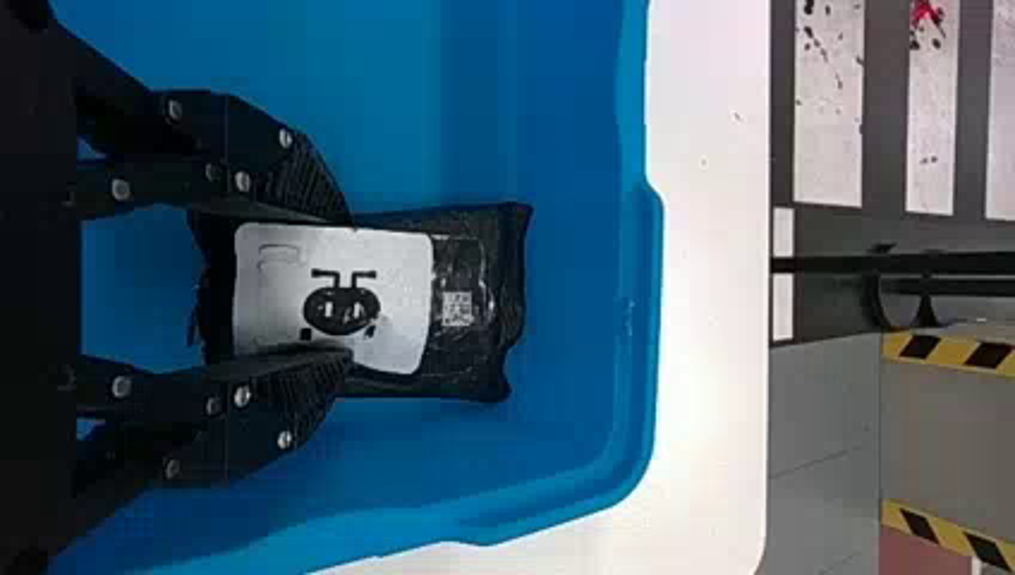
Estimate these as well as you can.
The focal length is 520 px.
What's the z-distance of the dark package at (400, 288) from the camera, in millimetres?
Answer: 195
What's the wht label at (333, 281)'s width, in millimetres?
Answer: 39
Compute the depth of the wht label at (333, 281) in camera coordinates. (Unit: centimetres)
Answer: 18.2
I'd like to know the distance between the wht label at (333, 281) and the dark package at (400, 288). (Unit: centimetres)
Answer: 2.5
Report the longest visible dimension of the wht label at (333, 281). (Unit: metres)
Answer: 0.067
